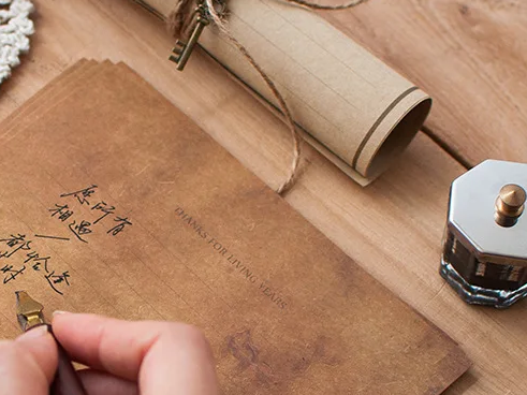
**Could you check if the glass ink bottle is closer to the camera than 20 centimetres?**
no

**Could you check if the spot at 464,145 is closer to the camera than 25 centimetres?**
no

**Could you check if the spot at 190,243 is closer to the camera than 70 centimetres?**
yes

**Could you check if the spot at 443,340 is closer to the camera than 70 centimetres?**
yes

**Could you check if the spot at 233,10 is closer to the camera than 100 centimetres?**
yes

